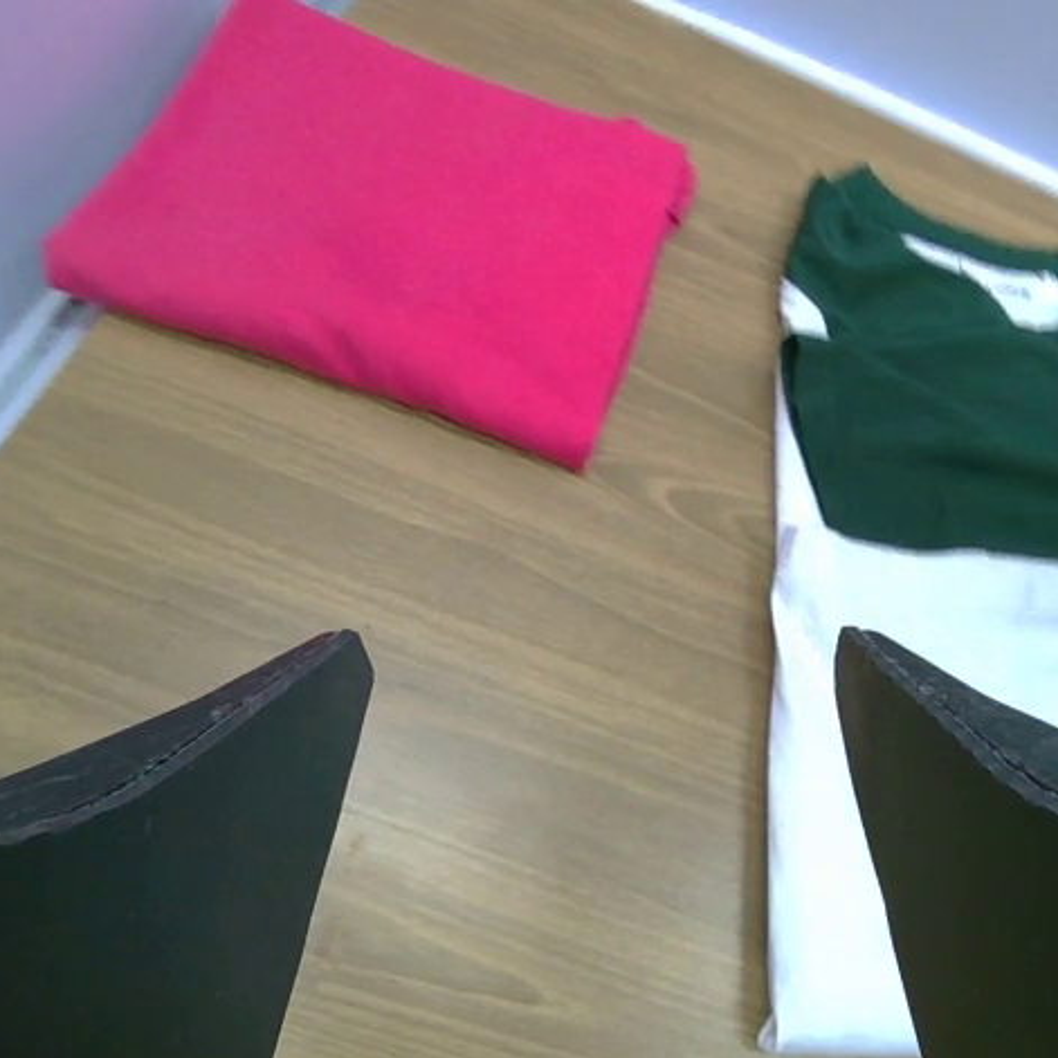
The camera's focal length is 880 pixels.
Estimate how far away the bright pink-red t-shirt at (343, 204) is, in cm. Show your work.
Physical size ≈ 23.6 cm
Opposite edges: (145, 134), (642, 311)
Apparent size = sqrt((642 - 145)^2 + (311 - 134)^2) = 528 px
Distance from the camera = focal length * physical size / apparent size = 880 * 23.6 / 528 = 39.3 cm
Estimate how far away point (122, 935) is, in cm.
8.0
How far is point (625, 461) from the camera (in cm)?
40.2
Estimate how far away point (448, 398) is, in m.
0.375
